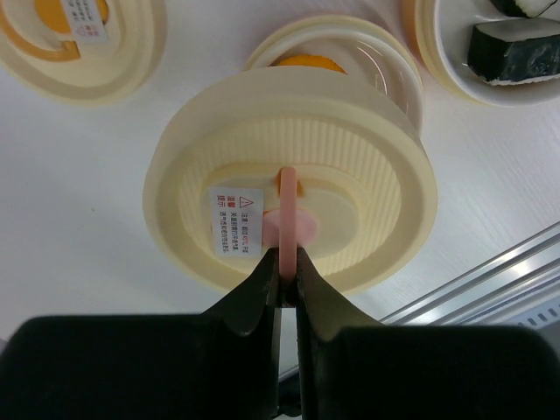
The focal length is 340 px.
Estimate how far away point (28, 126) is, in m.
0.257
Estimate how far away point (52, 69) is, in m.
0.221
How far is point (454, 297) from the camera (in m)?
0.355
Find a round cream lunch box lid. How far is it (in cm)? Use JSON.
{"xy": [319, 122], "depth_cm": 11.3}
